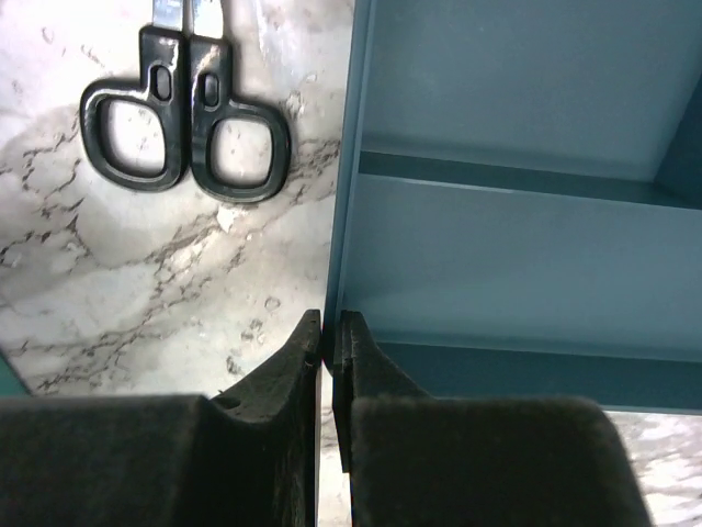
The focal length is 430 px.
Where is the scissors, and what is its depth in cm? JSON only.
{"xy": [187, 71], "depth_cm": 12.3}
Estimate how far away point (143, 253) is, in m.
0.15
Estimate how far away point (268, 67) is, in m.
0.13
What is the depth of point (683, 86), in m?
0.13
